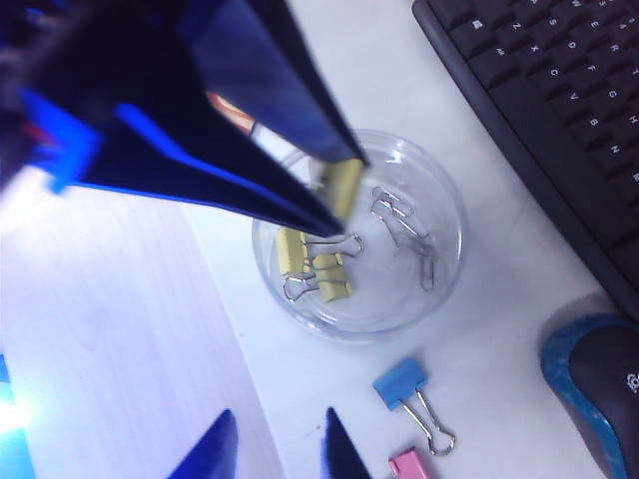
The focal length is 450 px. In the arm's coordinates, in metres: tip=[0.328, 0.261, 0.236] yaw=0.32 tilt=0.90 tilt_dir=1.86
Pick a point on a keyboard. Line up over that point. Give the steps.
Keyboard: at (544, 70)
Going straight down, the gripper lands at: (301, 406)
Error right in the image ≈ 0.139 m
Error up in the image ≈ 0.193 m
Image right, in the arm's axes = (cos(yaw), sin(yaw)) = (cos(0.32), sin(0.32)) = (0.949, 0.315)
Image up, in the arm's axes = (-sin(yaw), cos(yaw)) = (-0.315, 0.949)
Move = error right × image right + error up × image up = 0.139 × (0.949, 0.315) + 0.193 × (-0.315, 0.949) = (0.071, 0.227) m
Target = tip + move = (0.328, 0.261) + (0.071, 0.227) = (0.399, 0.488) m
Distance to move = √(0.071² + 0.227²) = 0.238 m
Lined up before moving (within 0.02 m)? 0.238 ≥ 0.02, so no
